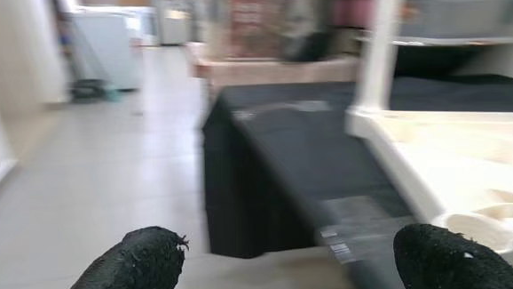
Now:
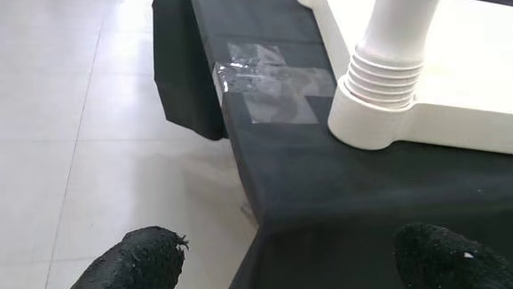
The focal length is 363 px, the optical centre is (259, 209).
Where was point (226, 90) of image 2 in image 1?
[353, 260]
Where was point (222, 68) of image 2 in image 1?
[335, 233]
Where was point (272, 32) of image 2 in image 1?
[355, 183]
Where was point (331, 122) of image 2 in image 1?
hidden
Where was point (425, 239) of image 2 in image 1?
on the gripper
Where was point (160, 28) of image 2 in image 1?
[205, 164]
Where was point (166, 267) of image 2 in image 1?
on the gripper
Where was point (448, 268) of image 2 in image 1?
on the gripper
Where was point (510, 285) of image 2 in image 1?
on the gripper
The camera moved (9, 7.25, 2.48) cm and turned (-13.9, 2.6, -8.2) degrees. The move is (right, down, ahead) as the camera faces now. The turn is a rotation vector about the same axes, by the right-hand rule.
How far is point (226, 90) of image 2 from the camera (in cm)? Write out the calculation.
Match in image 1: (353, 260)
Lens distortion: small
With the camera's turn undone = (353, 260) rotated by (13.9, -2.6, 8.2) degrees = (333, 183)
Disparity in x = 333 - 226 = 107 px
Pixels from centre = 333 - 259 = 74 px
Depth = (focal length * move right - pixels from centre * move ahead) / disparity = (363 * 9 - 74 * 2.48) / 107 = (3267 - 183.52) / 107 = 3083.48 / 107 = 28.8 cm
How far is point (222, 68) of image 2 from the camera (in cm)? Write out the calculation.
Match in image 1: (335, 233)
Lens distortion: small
With the camera's turn undone = (335, 233) rotated by (13.9, -2.6, 8.2) degrees = (321, 154)
Disparity in x = 321 - 222 = 99 px
Pixels from centre = 321 - 259 = 62 px
Depth = (focal length * move right - pixels from centre * move ahead) / disparity = (363 * 9 - 62 * 2.48) / 99 = (3267 - 153.76) / 99 = 3113.24 / 99 = 31.4 cm
